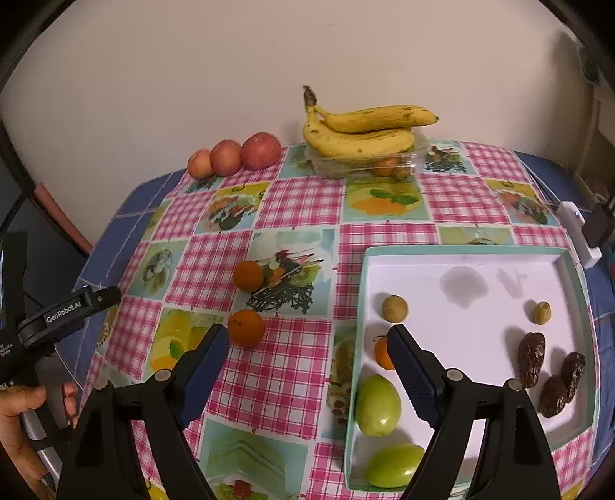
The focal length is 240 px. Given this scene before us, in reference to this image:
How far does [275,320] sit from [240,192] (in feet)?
0.833

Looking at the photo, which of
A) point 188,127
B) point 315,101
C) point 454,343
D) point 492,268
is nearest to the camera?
point 454,343

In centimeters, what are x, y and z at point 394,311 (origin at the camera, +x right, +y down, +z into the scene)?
(7.9, 4.2, 19.9)

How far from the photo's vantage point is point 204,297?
0.288m

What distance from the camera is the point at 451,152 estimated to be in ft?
1.122

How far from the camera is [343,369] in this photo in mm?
205

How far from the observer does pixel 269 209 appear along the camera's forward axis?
1.128ft

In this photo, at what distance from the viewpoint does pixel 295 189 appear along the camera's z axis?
1.188ft

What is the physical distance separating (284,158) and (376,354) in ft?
1.311

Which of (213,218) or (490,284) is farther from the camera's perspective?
(213,218)

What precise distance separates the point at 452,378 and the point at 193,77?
1.985 ft

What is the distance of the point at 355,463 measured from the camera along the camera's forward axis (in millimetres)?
148

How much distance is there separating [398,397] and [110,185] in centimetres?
100.2

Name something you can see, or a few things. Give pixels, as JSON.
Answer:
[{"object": "clear punnet", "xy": [369, 164]}]

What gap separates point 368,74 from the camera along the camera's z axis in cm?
31.1

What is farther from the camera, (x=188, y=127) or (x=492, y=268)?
(x=188, y=127)

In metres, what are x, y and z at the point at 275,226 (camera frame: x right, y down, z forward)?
(-0.042, -0.052, 0.320)

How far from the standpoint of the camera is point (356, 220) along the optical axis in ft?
0.949
